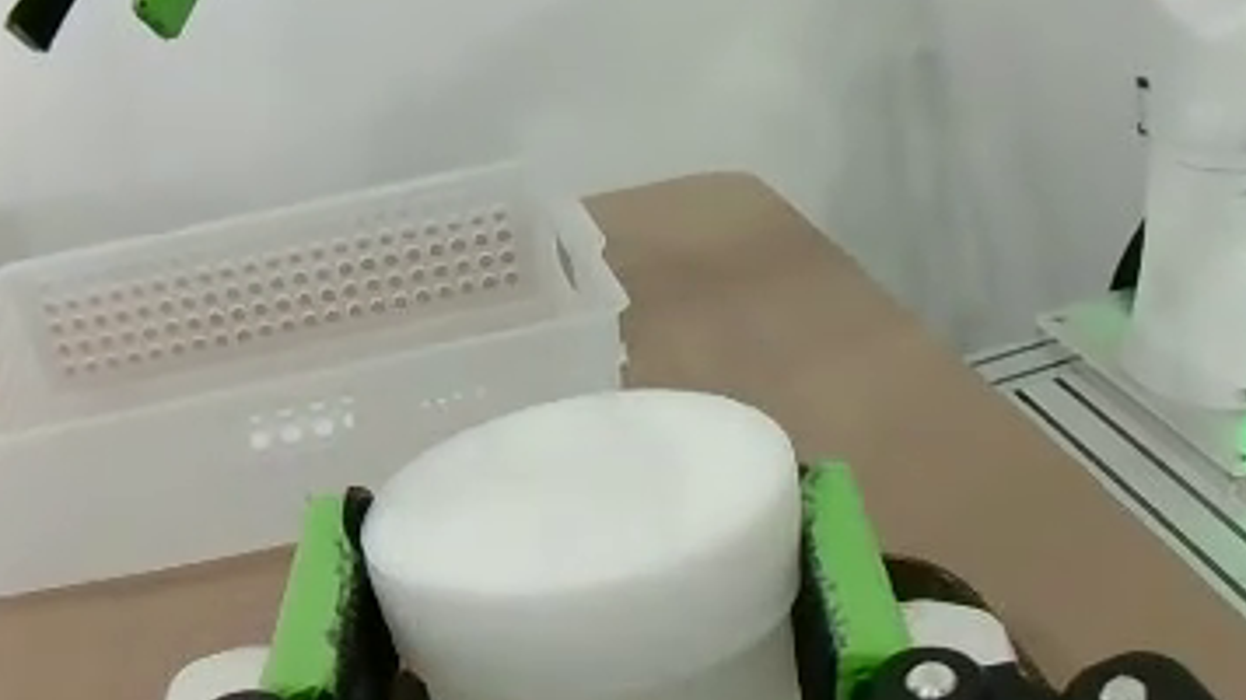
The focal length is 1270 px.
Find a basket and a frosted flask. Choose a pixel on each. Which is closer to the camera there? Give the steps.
Basket: at (376, 309), depth ≈ 64.8 cm
Frosted flask: at (586, 561), depth ≈ 12.7 cm
Depths: 12.7 < 64.8
Closer to the camera: frosted flask
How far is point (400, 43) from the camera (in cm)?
139.2
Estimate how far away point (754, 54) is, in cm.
145.0
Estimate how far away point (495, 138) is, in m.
1.436
